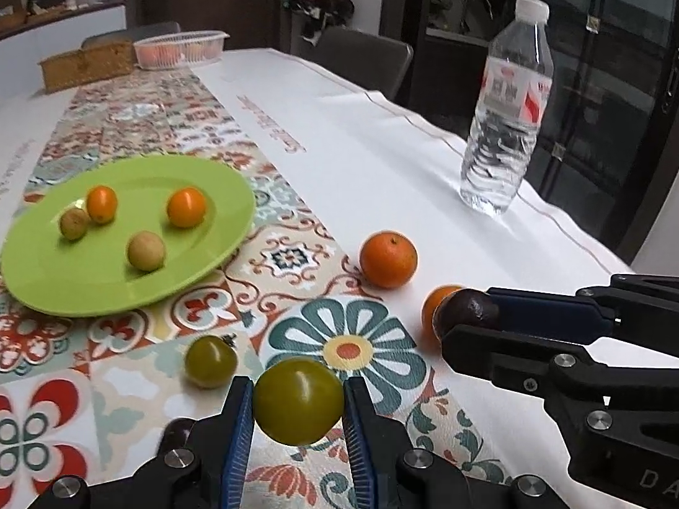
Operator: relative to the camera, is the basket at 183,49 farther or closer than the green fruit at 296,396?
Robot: Farther
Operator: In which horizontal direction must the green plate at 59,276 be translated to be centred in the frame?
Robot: Right
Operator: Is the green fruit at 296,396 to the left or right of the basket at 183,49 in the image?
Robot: Right
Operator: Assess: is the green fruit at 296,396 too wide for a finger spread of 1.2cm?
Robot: Yep
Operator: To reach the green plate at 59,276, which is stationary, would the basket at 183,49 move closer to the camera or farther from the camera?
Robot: Closer
